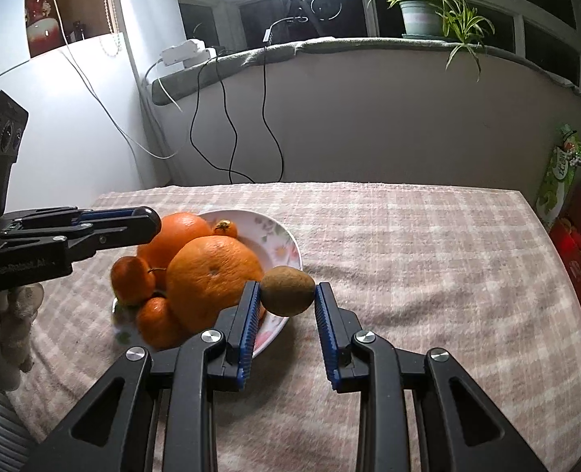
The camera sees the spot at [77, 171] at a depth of 40.1cm.
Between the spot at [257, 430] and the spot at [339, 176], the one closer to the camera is the spot at [257, 430].
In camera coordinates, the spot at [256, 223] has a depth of 23.9cm.
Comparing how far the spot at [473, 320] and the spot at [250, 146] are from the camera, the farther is the spot at [250, 146].
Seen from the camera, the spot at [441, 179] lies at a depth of 54.6cm.
